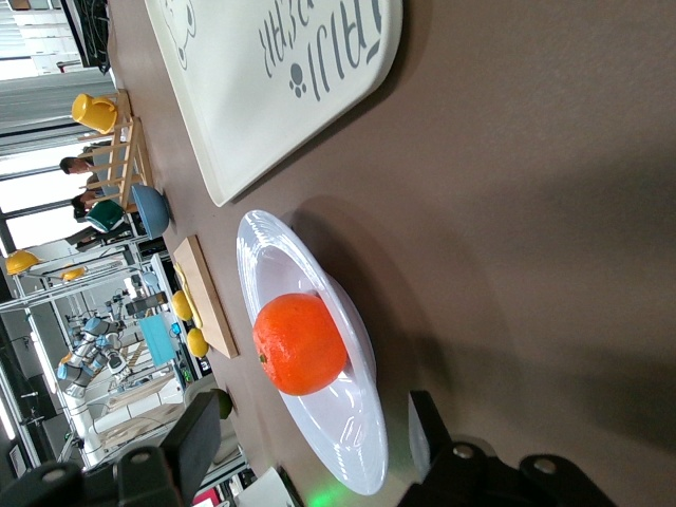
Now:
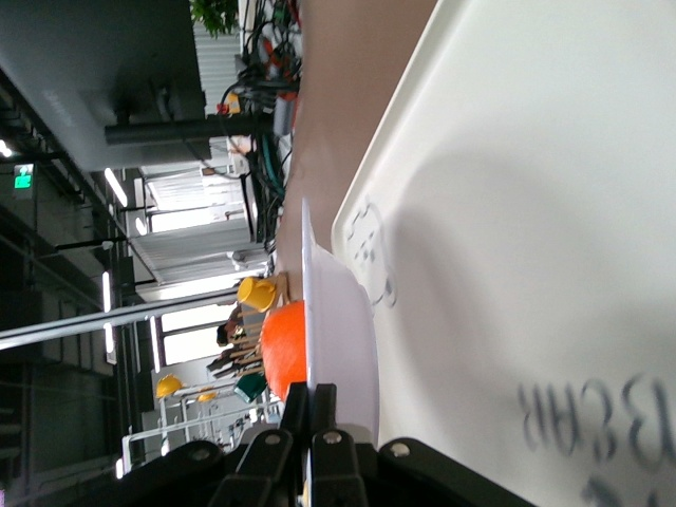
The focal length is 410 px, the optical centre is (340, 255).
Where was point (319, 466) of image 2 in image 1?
on the gripper
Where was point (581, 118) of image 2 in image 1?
out of view
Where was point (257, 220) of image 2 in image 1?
[83, 31]
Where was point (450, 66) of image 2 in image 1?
out of view
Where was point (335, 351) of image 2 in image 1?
out of view
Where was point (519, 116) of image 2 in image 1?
out of view
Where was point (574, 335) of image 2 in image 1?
out of view
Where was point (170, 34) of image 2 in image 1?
out of view
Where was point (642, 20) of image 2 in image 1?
out of view
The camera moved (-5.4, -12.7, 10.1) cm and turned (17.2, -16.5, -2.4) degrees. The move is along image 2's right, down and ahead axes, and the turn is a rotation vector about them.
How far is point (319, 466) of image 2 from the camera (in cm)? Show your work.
In image 1: it moves with the camera, so can't triangulate
Depth ≈ 10.2 cm
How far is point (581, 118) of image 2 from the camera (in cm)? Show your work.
In image 1: out of view, so can't triangulate
Depth ≈ 14.0 cm
